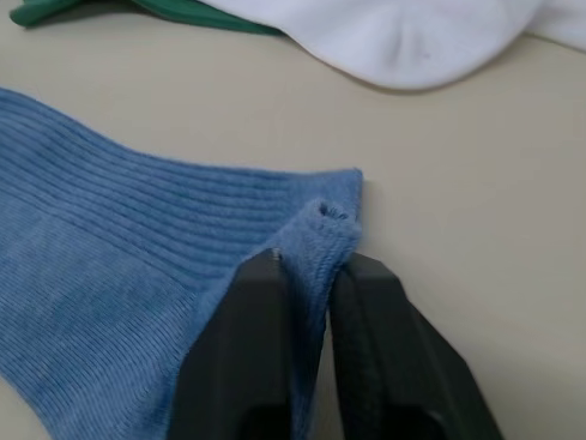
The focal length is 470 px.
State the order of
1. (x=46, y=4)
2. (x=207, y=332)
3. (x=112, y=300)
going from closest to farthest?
(x=207, y=332) → (x=112, y=300) → (x=46, y=4)

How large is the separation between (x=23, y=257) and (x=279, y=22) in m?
0.126

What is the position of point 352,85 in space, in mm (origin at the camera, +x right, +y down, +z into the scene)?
(20, -46, 162)

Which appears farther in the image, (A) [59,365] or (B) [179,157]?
(B) [179,157]

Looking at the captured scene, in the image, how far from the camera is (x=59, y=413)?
0.332 ft

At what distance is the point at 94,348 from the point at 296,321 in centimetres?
5.6

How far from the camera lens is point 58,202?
14.2 cm

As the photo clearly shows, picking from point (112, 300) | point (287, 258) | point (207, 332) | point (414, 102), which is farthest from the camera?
point (414, 102)

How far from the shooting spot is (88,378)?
10.5 centimetres

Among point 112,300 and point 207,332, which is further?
point 112,300

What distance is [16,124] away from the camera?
0.526ft

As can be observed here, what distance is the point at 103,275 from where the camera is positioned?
0.398ft

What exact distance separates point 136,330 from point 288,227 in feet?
0.145

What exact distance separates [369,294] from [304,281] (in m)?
0.014

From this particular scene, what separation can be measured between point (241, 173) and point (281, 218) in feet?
0.067

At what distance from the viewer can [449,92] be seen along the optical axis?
0.154 meters

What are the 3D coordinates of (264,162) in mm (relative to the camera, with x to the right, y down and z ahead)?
(-9, -17, 137)

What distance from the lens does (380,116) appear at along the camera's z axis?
15.0 centimetres

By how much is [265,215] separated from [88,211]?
56 millimetres

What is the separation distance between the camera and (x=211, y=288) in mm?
116

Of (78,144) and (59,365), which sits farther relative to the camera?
(78,144)

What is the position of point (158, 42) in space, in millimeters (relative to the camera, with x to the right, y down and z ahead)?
(-56, -74, 191)

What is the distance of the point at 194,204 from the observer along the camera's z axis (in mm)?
132
